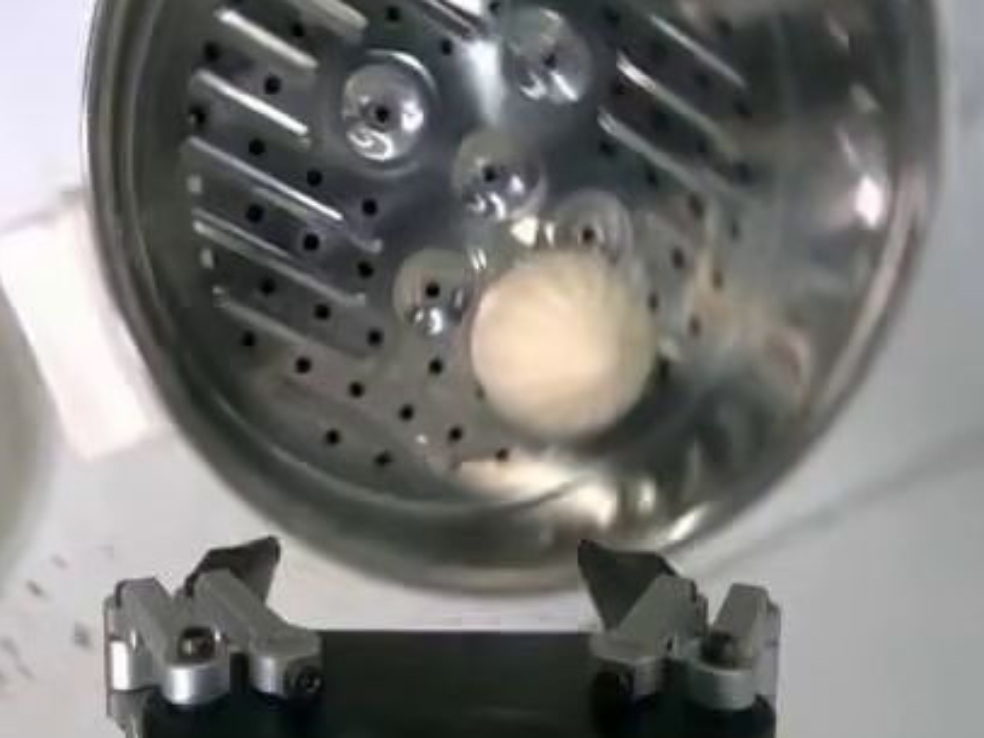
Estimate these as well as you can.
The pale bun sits 30.5 cm from the camera.
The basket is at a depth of 31.2 cm.
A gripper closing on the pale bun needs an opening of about 7.0 cm.
